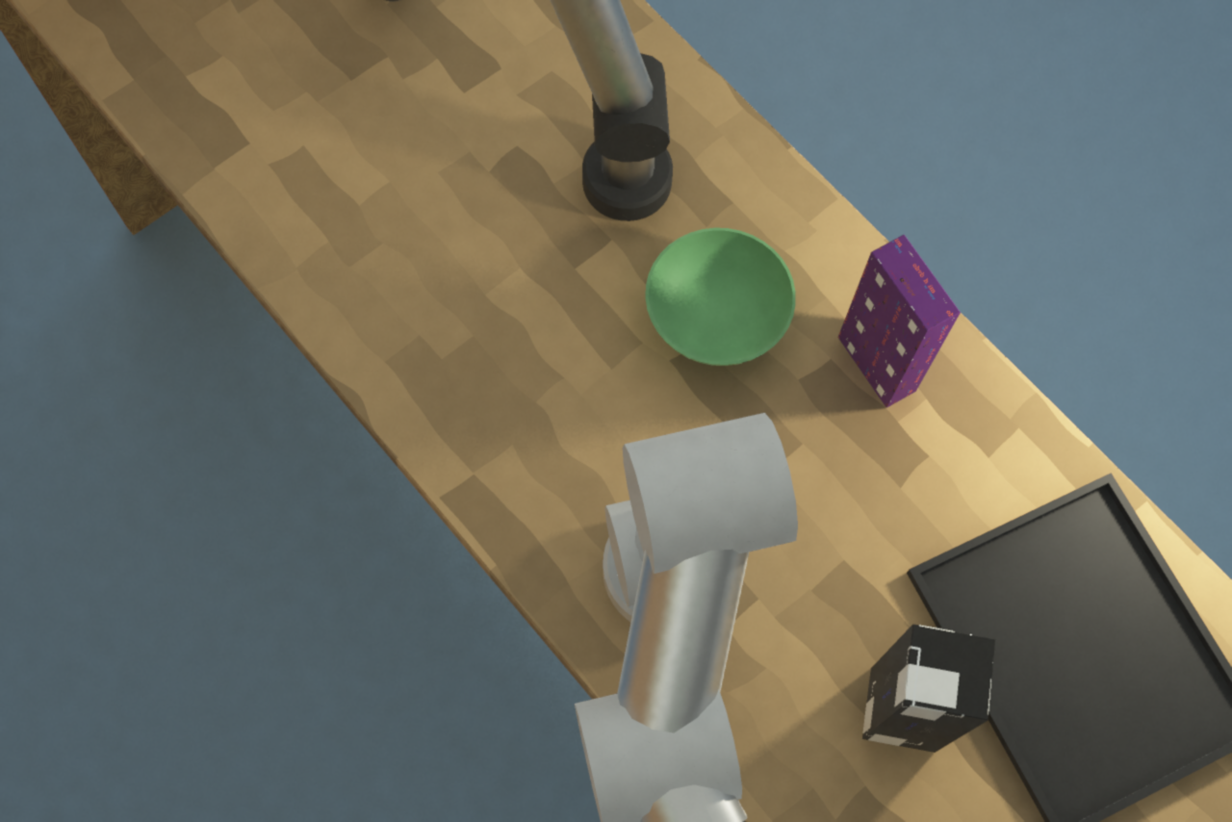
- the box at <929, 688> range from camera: 1.2 m
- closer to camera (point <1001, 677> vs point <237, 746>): Point <1001, 677>
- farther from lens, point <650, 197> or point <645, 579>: Point <650, 197>
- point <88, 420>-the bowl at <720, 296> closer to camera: The bowl at <720, 296>
